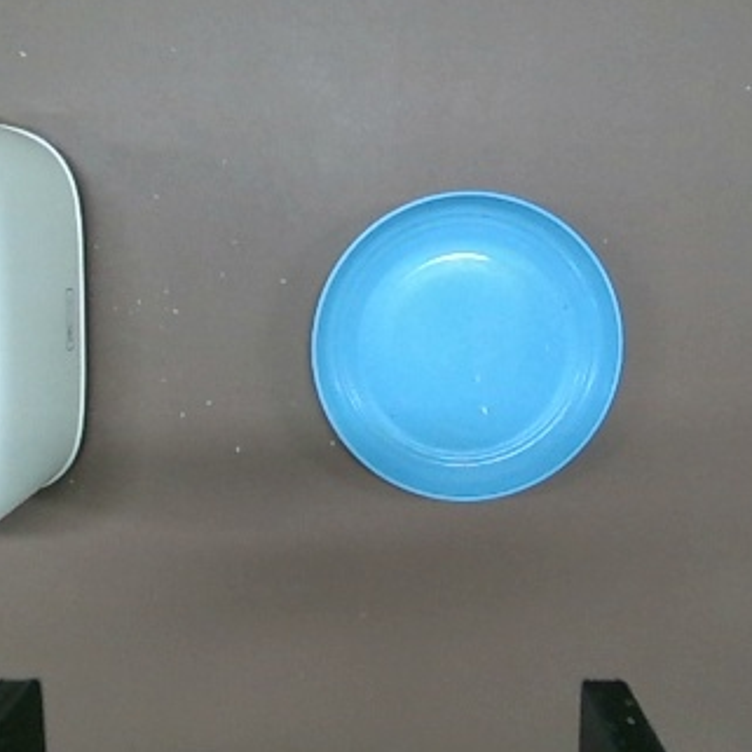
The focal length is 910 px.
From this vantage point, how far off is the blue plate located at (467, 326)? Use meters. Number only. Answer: 0.593
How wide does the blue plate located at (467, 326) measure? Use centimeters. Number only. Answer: 19.8
